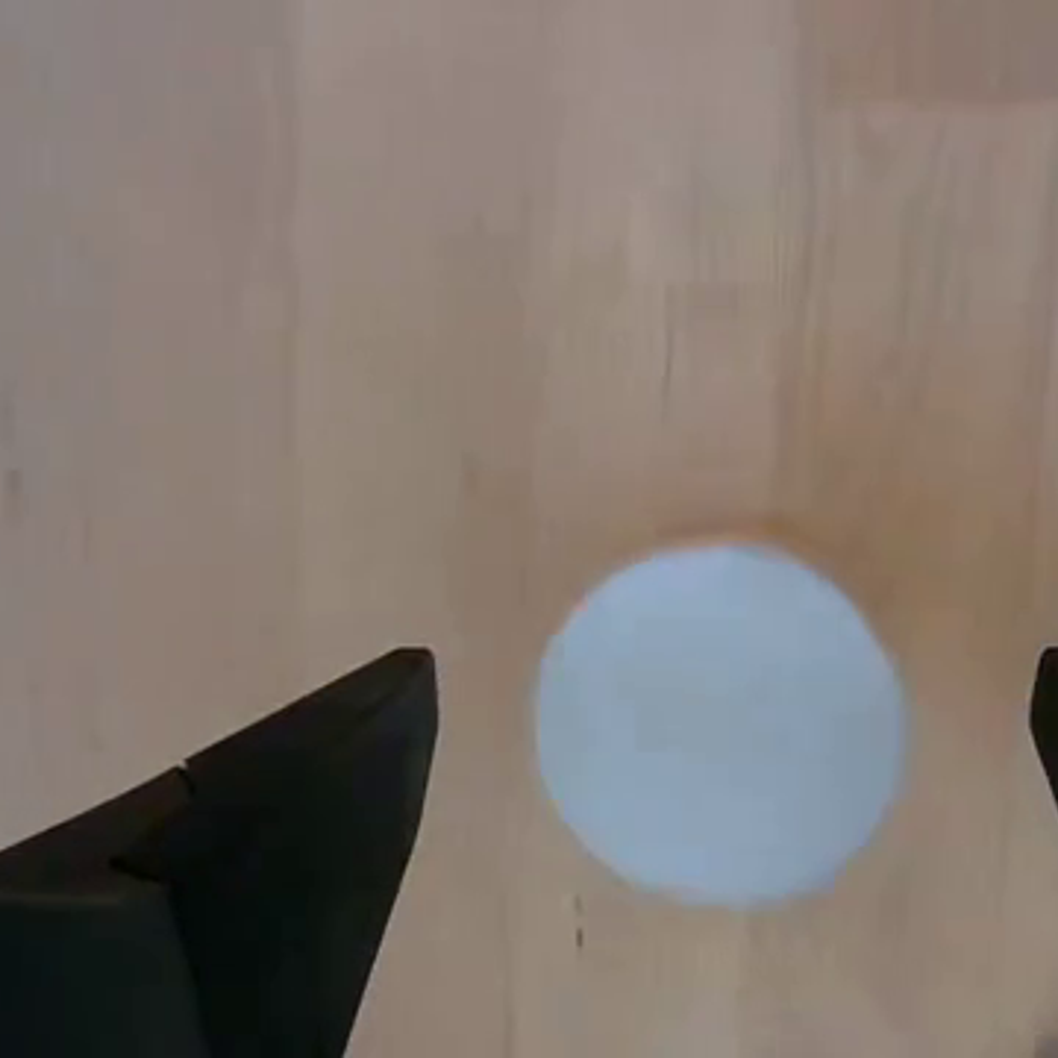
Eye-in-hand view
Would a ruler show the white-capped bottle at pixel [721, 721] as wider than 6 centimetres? No.
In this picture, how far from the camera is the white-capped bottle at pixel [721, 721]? 116 millimetres.
